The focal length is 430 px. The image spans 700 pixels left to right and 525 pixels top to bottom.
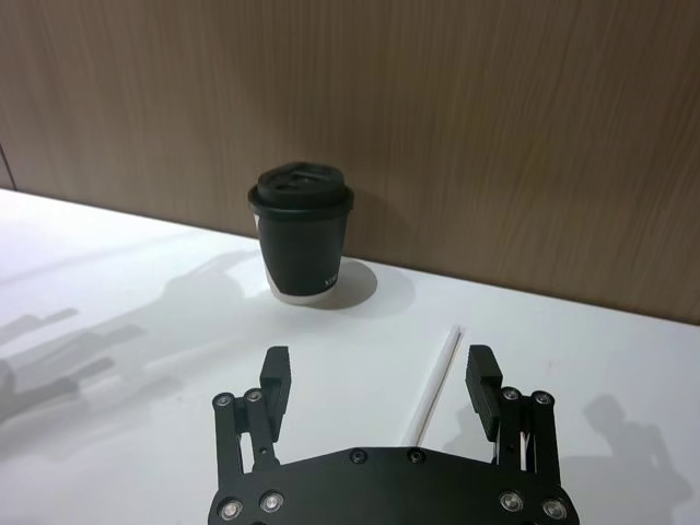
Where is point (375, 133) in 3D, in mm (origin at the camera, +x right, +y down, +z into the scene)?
(22, -119, 396)

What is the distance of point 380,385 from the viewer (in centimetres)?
31.3

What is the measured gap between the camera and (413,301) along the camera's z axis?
0.402 metres

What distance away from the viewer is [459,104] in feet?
1.182

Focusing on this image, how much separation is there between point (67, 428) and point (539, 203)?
0.396m

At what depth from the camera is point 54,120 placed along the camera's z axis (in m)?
0.506

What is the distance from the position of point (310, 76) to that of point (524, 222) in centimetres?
23.6

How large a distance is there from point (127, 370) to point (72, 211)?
333mm

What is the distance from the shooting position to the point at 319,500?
10.3 cm

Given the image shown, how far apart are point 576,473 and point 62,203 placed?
638 mm

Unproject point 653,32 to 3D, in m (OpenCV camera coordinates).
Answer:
(0.211, -0.161, 0.298)

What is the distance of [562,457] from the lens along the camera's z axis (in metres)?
0.268

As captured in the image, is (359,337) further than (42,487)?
Yes

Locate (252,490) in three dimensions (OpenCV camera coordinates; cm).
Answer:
(-2.5, 5.7, 10.6)

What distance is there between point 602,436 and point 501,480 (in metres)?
0.228

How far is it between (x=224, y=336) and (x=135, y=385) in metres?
0.075

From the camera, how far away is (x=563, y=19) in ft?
1.016

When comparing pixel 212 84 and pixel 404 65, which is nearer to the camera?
pixel 404 65

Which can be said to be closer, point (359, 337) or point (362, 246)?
point (359, 337)

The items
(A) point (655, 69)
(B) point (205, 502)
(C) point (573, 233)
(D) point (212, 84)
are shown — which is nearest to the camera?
(B) point (205, 502)

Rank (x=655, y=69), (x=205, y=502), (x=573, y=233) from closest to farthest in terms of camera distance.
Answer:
(x=205, y=502) < (x=655, y=69) < (x=573, y=233)

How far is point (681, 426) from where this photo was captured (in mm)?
295

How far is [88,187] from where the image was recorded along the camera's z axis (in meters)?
0.544
